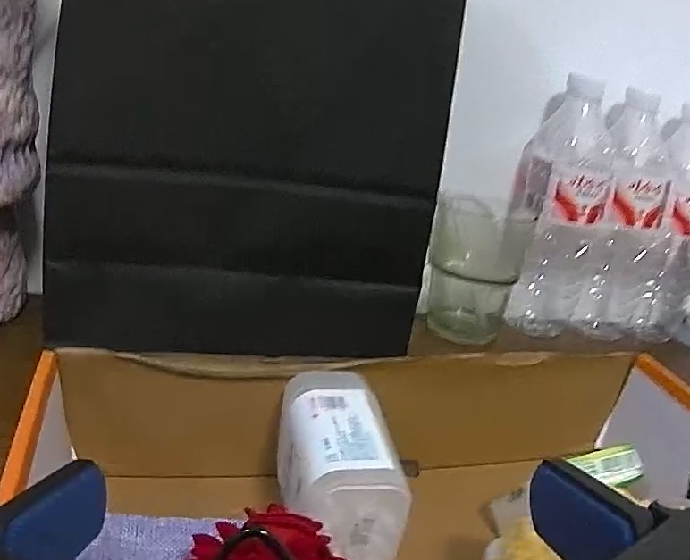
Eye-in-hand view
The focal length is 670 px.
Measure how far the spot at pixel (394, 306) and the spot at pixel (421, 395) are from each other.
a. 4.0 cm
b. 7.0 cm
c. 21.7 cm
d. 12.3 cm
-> d
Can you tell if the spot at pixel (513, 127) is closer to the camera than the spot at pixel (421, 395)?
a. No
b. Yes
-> a
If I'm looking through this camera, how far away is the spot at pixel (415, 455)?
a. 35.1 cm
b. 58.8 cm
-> a
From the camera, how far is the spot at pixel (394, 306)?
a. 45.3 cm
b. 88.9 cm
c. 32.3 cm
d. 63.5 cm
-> a
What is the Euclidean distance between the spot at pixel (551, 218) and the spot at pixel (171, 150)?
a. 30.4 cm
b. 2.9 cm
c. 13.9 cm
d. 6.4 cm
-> a
